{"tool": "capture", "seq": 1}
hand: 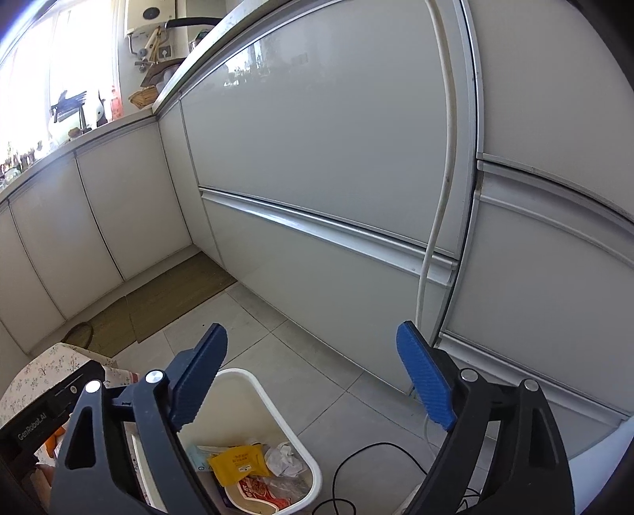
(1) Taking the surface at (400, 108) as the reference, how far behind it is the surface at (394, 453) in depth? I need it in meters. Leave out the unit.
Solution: 0.189
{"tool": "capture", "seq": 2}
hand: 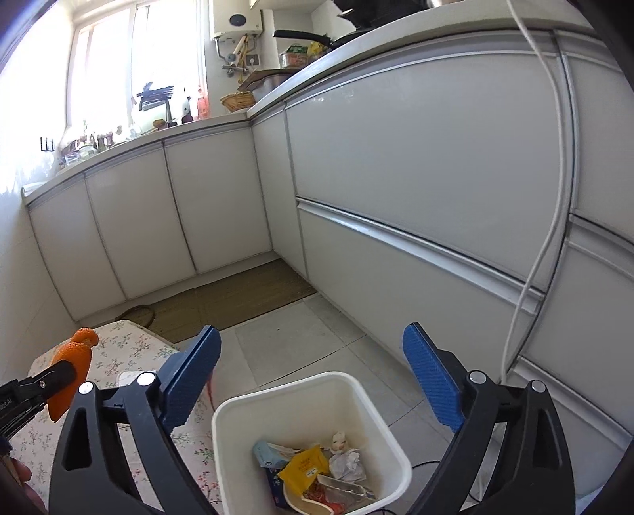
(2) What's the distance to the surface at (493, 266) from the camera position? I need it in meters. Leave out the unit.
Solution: 0.271
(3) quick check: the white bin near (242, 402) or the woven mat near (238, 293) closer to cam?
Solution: white bin
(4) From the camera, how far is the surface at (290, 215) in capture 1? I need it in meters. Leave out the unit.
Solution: 0.410
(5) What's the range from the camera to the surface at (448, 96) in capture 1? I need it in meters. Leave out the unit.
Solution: 0.114
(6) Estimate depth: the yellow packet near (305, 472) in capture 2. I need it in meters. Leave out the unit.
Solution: 0.325
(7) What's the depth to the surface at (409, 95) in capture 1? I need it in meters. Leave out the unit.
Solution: 0.174
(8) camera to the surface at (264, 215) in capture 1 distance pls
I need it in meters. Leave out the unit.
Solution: 0.466
